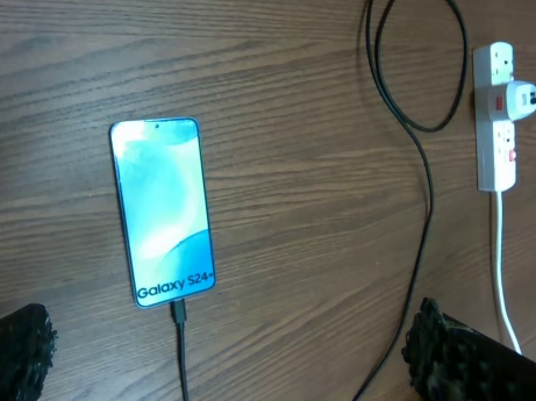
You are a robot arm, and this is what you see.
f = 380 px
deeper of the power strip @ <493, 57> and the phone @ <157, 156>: power strip
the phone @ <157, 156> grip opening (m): 0.07
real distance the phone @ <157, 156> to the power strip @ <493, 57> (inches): 19
